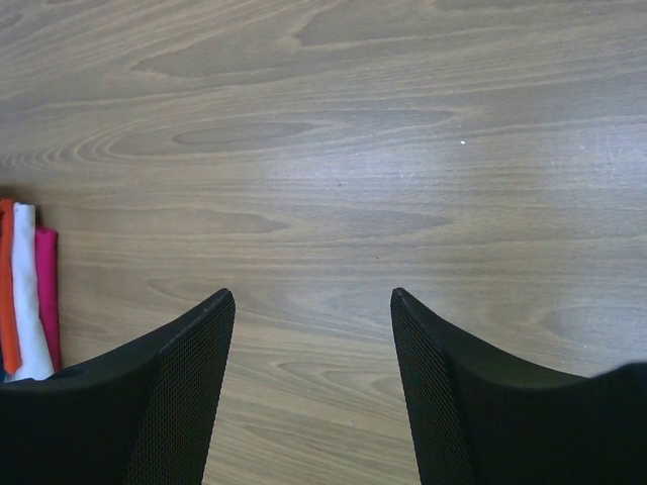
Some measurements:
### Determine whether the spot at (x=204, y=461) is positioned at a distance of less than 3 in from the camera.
No

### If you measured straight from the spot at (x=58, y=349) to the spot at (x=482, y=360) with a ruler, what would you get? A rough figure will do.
23 in

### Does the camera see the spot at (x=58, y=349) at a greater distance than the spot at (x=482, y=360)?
Yes

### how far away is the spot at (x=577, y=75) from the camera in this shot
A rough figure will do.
9 in

